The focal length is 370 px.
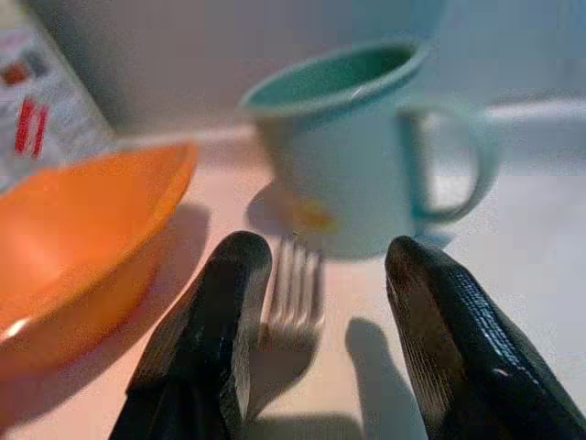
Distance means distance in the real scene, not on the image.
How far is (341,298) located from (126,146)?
11.62 inches

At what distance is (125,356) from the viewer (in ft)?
0.578

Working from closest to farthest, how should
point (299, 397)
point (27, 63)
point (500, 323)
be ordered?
point (500, 323) < point (299, 397) < point (27, 63)

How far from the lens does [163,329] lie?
0.066 m

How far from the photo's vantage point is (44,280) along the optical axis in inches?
9.31

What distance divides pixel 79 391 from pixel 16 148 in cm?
19.6

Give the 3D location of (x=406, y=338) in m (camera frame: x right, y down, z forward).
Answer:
(0.027, 0.029, 0.090)

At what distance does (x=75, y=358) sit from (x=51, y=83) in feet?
0.724

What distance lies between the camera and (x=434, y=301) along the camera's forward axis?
0.228 feet

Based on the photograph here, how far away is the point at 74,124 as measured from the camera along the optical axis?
305mm

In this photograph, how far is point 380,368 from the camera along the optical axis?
0.134m

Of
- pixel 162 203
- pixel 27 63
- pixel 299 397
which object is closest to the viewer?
pixel 299 397

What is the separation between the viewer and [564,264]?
148 millimetres

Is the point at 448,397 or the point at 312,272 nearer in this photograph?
the point at 448,397

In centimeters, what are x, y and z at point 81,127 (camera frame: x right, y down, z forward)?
(-17.9, -7.6, 30.9)

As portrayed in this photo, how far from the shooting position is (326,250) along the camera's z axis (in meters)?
0.182

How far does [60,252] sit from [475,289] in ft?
0.843

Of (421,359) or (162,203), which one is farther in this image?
(162,203)

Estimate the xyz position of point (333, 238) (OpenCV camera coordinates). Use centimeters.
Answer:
(1.7, 0.9, 17.3)

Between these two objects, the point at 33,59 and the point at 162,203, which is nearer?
the point at 162,203

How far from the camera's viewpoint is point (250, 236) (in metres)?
0.096

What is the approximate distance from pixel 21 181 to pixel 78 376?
0.563ft

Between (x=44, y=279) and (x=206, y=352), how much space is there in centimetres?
22.9
